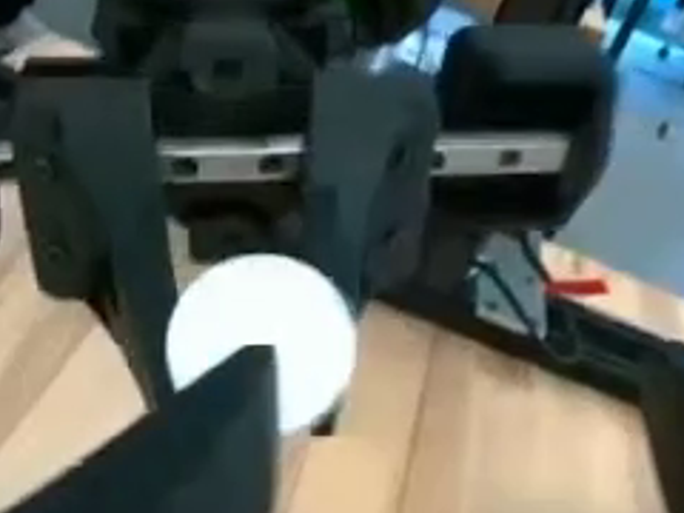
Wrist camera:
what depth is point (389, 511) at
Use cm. 47.4 cm
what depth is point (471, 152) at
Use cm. 23.1 cm
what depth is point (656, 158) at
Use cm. 362.2 cm
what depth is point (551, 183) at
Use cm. 24.8 cm
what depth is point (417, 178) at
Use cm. 21.3 cm
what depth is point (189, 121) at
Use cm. 22.1 cm
